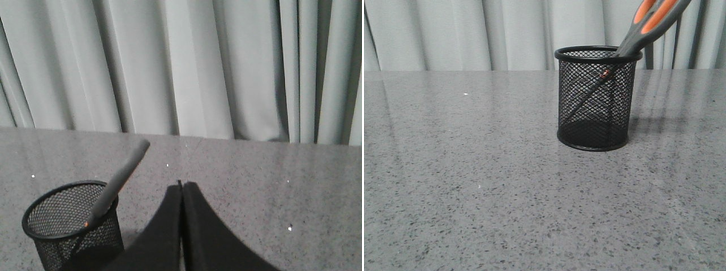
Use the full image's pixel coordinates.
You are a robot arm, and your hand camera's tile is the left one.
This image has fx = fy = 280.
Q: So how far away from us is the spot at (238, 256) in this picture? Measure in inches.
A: 2.5 inches.
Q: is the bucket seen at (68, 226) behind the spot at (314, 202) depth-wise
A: Nope.
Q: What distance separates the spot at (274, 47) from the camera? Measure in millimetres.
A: 548 millimetres.
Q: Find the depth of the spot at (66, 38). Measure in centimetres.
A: 68.0 centimetres.
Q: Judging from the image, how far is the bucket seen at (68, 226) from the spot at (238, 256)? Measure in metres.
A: 0.303 metres.
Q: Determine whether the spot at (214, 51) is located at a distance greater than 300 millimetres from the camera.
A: Yep.
